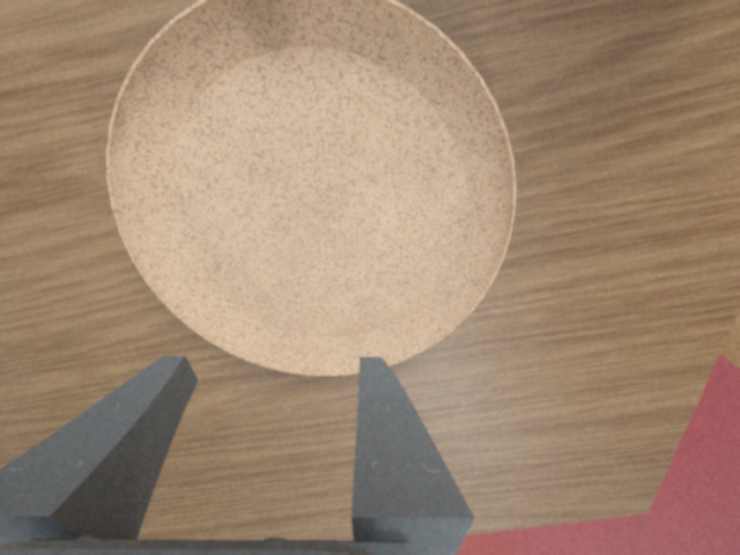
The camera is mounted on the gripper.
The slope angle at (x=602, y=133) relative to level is 0 deg.
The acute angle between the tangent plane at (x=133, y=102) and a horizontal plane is 52 deg.
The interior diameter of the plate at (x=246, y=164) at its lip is 7.3in.
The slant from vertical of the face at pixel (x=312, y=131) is 90 deg.
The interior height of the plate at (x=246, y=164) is 0.6in.
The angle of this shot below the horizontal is 61 deg.
